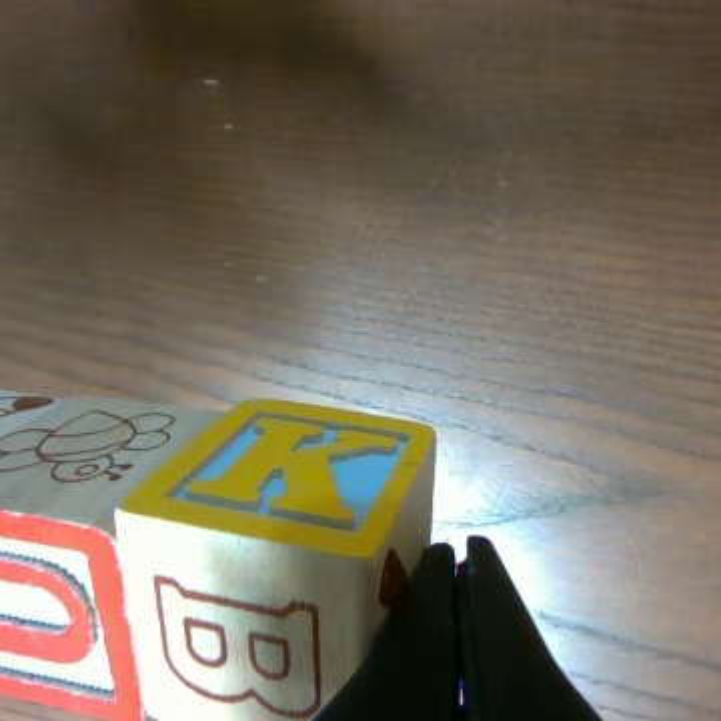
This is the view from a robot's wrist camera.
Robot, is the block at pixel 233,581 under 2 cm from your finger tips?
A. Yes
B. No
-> B. No
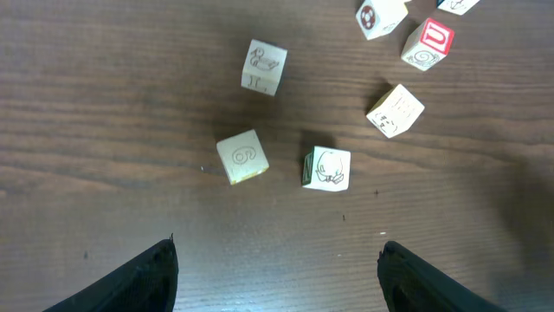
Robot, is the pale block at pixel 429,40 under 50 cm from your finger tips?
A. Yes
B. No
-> A. Yes
